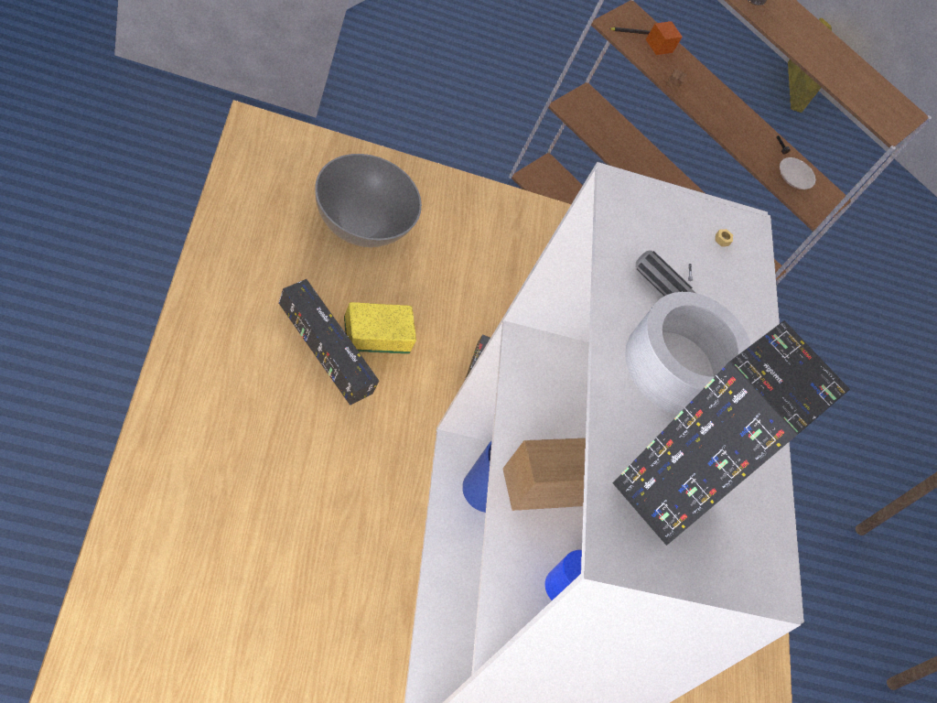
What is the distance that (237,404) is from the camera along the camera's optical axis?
1574 millimetres

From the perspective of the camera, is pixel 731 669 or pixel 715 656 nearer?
pixel 715 656

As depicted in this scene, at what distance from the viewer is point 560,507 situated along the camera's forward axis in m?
1.29

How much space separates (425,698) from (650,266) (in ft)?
2.19

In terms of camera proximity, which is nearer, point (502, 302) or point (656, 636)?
point (656, 636)

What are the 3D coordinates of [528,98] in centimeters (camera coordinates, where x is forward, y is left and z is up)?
(324.0, -17.2, 72.8)

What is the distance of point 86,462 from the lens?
2.28 meters

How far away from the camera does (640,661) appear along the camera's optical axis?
105.9 centimetres

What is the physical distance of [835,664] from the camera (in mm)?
2570

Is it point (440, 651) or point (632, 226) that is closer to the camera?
point (632, 226)

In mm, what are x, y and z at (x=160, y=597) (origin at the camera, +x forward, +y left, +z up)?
(1403, 383, -306)

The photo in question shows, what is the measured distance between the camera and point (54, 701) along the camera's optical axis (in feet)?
4.28

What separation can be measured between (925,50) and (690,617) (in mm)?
2912

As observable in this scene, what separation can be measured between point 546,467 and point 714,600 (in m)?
0.32

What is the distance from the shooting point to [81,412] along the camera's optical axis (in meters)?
2.33

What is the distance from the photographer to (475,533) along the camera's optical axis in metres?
1.57

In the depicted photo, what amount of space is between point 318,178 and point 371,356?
0.967ft
